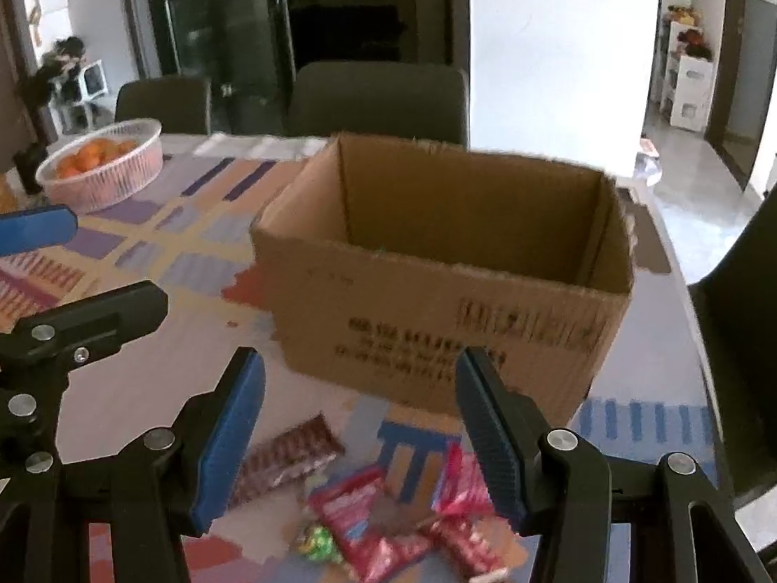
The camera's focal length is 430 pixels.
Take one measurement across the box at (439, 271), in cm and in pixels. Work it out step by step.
Actual size: about 20.3 cm
Edge pixels: (420, 407), (458, 148)
Apparent size = sqrt((458 - 420)^2 + (407 - 148)^2) = 262 px
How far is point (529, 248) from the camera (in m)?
0.356
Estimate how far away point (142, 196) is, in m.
0.651
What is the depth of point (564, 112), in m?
1.259
